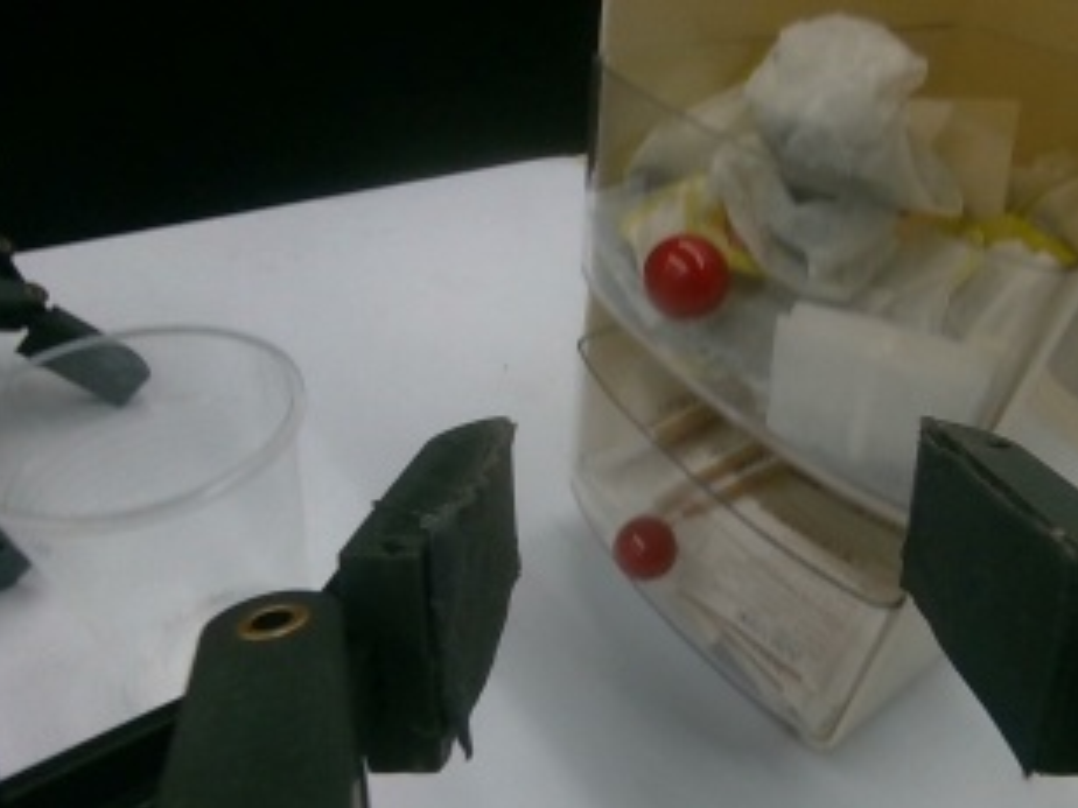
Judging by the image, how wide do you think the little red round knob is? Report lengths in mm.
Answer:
17 millimeters.
